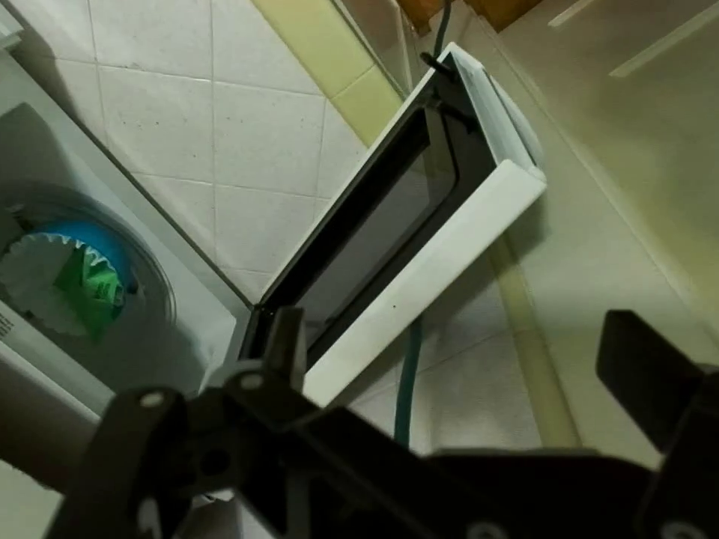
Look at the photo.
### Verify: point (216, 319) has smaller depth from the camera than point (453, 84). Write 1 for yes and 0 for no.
0

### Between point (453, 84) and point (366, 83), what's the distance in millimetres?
Best guess: 85 mm.

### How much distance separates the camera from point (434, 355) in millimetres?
469 mm, roughly.

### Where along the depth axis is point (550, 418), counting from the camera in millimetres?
354 mm.

